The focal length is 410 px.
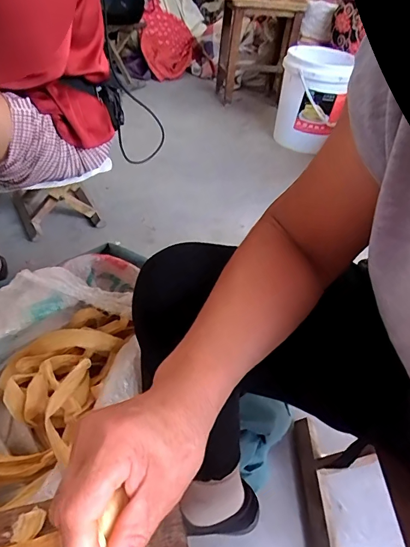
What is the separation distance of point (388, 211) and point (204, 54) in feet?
7.327

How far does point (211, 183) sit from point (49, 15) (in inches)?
31.35

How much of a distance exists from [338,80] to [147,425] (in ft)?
5.040

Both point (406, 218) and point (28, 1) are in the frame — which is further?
point (28, 1)

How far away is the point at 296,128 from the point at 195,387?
1485mm

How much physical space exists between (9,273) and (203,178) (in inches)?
30.48

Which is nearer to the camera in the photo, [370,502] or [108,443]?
[108,443]

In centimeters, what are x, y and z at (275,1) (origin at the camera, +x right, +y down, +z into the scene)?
(29.1, -111.3, 168.4)

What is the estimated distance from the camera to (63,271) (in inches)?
21.08

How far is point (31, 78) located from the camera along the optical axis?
76.4 cm

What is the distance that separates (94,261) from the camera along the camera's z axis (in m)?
0.561

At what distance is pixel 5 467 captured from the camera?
473mm

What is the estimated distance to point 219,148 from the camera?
5.382 feet

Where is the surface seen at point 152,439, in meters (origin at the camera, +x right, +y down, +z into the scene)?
(-0.030, 0.096, 0.235)

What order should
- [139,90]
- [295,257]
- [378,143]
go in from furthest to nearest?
1. [139,90]
2. [295,257]
3. [378,143]

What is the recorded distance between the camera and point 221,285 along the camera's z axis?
0.371 meters

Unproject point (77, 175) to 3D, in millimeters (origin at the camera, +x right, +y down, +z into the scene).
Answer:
(-302, -232, 969)

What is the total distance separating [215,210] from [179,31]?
146.8 centimetres

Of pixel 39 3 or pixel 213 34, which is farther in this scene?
pixel 213 34

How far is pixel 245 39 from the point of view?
211.0 cm

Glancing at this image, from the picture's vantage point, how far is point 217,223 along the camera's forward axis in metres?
1.244

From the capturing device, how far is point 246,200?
1359 mm

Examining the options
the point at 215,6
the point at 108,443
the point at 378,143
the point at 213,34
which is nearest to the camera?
the point at 108,443
